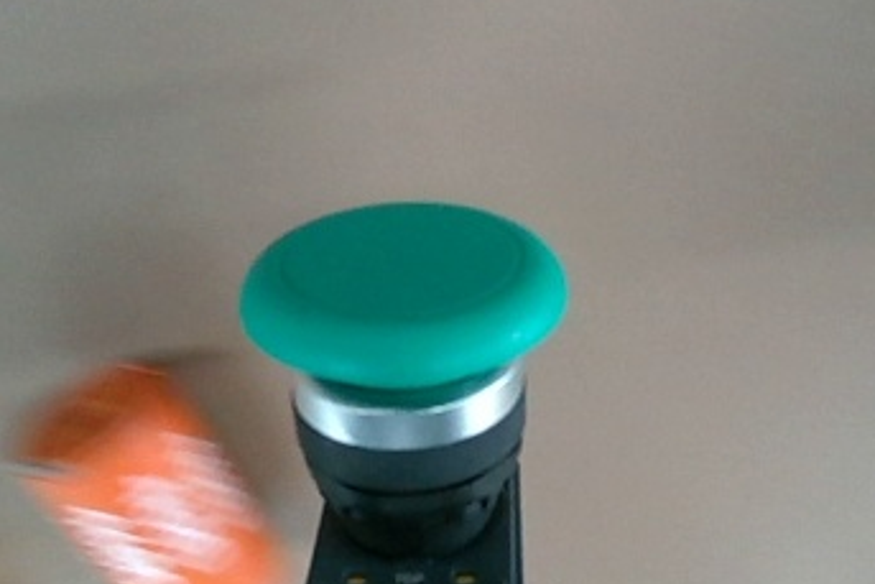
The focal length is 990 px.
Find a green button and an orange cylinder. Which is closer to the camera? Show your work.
Green button: pixel (378, 297), depth ~ 10.9 cm
Orange cylinder: pixel (118, 457), depth ~ 26.6 cm
Comparison: 10.9 < 26.6
Closer: green button
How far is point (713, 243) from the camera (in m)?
0.285
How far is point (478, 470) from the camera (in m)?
0.114
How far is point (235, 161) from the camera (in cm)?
26.2
